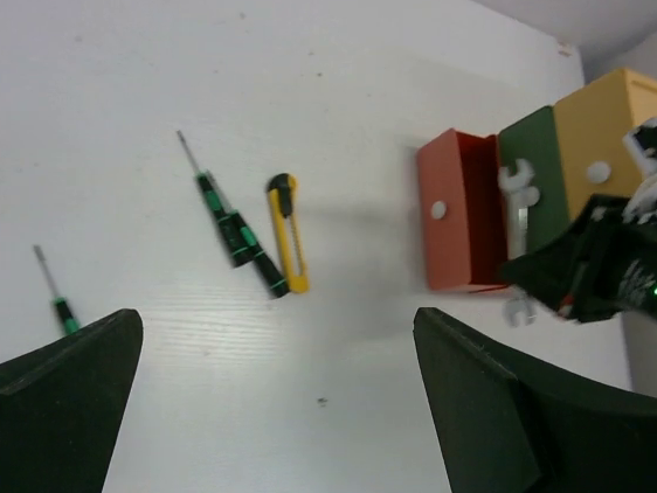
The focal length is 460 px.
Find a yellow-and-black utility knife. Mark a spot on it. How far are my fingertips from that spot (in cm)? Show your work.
Where the fingertips would meet: pixel (276, 317), depth: about 14.9 cm
Yellow-and-black utility knife: pixel (282, 187), depth: about 47.4 cm
Ahead = object depth - fingertip depth = 47.4 - 14.9 = 32.5 cm
Right of the fingertips: about -0.6 cm
Down from the fingertips: about -9.9 cm
Distance = sqrt(ahead^2 + right^2 + down^2) = sqrt(32.5^2 + (-0.6)^2 + (-9.9)^2) = 34.0 cm
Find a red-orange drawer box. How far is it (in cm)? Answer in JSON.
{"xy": [461, 199], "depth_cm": 51.0}
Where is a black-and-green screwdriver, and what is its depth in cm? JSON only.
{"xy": [66, 318], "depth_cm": 36.6}
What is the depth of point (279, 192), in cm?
47.2
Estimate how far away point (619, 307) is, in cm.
33.8
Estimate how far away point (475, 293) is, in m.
0.575
